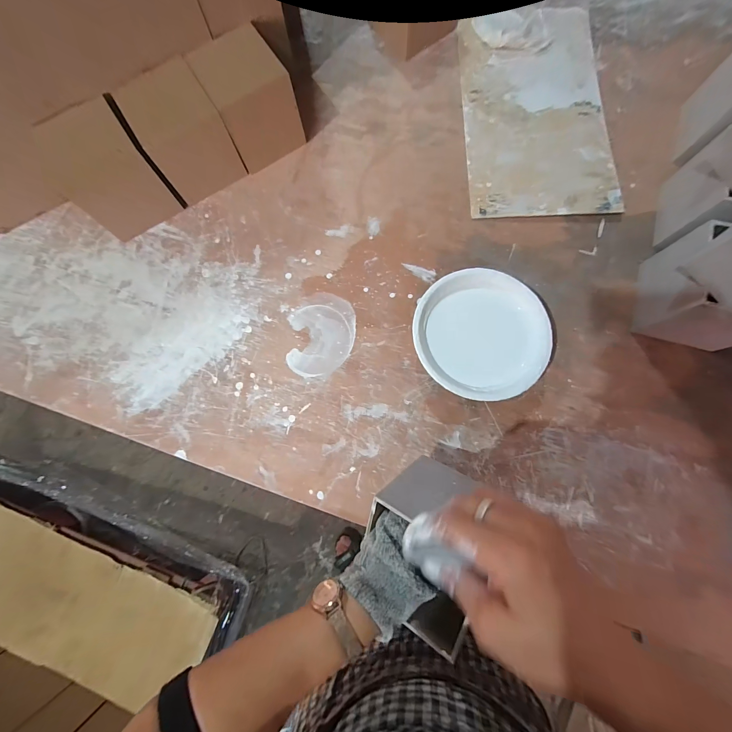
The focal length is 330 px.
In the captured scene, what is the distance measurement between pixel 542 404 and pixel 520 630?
1.091 ft

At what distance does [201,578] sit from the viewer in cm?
100.3

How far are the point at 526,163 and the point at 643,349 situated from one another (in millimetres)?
338

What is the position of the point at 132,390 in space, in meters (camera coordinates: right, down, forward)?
(-0.332, 0.034, 0.463)

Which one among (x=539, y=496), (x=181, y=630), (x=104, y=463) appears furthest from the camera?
(x=104, y=463)

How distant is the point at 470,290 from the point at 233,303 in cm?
34.3

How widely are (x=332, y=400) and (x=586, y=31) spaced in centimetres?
77.7

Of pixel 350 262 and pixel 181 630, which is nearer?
pixel 350 262

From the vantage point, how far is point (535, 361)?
41.3 centimetres

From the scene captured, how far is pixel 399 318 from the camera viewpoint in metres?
0.478

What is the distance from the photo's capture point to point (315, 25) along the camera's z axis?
585mm

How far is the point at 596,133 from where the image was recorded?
0.528m

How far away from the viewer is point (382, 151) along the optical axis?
524mm

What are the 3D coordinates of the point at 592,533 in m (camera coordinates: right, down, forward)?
(0.292, 0.216, 0.419)

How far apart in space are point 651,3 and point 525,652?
991mm

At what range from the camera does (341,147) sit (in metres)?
0.533

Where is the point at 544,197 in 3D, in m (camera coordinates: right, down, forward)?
(0.278, -0.263, 0.507)

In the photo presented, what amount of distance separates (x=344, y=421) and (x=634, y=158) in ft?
2.078

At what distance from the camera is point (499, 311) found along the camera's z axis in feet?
1.413

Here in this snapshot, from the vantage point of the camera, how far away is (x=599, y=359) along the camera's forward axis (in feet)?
1.513

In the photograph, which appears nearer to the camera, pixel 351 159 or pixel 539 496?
pixel 539 496

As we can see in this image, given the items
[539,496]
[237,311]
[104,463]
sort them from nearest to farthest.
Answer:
[539,496] → [237,311] → [104,463]

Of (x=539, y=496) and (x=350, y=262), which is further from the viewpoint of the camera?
(x=350, y=262)
